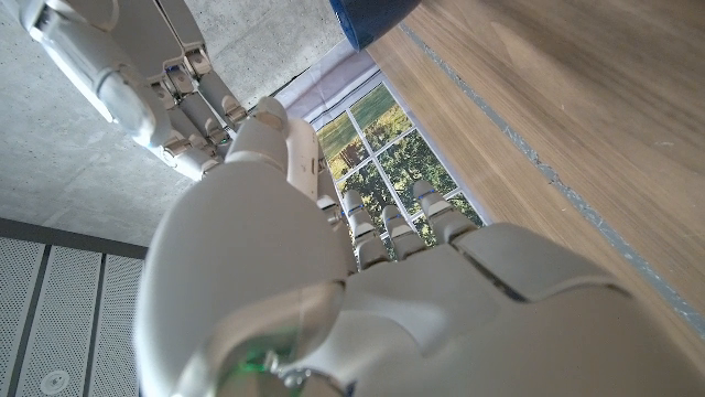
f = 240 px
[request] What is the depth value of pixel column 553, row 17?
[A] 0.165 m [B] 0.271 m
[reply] [A]
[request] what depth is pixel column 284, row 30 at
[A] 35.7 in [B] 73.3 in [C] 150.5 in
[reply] [A]
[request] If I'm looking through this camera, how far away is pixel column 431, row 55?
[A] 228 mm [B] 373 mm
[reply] [B]
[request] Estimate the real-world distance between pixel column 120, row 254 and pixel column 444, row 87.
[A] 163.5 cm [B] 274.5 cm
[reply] [A]
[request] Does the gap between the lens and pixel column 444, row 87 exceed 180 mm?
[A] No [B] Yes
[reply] [B]
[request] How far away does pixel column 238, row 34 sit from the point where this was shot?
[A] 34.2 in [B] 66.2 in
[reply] [A]
